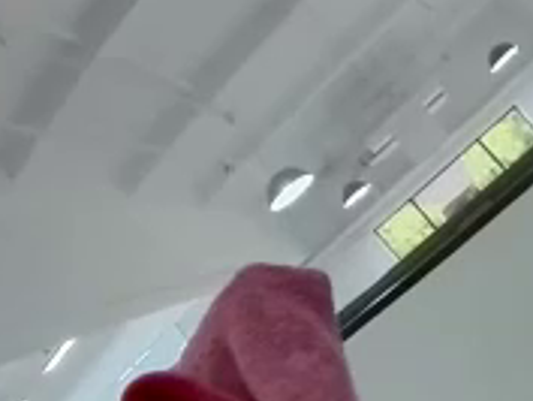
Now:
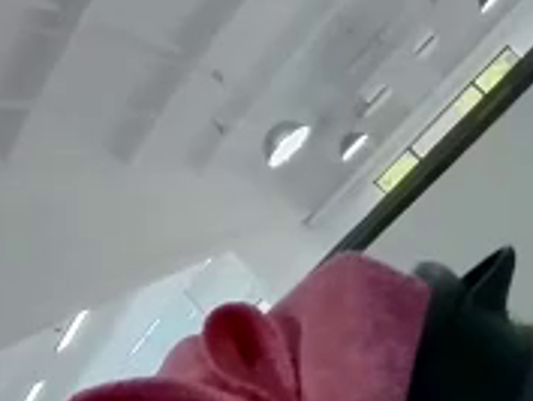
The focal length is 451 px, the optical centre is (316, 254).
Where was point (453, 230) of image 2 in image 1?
[424, 336]
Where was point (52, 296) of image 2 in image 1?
[47, 317]
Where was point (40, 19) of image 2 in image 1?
[60, 48]
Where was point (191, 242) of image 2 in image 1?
[187, 278]
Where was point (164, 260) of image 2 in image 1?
[158, 294]
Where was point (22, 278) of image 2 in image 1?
[16, 300]
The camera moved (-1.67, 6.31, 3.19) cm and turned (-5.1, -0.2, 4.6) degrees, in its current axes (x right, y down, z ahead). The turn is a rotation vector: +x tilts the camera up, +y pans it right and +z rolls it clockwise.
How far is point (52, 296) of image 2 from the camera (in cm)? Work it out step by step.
Match in image 1: (47, 317)
Lens distortion: too large to triangulate
Depth ~ 295.7 cm
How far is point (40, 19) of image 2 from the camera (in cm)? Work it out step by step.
Match in image 1: (60, 48)
Lens distortion: too large to triangulate
Depth ~ 263.1 cm
